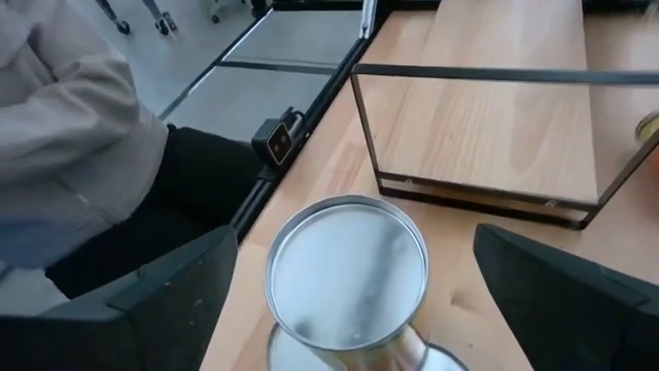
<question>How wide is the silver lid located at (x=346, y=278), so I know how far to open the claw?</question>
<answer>0.07 m</answer>
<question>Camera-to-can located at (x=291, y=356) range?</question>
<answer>0.25 m</answer>
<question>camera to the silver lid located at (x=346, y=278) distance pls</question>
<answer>0.14 m</answer>
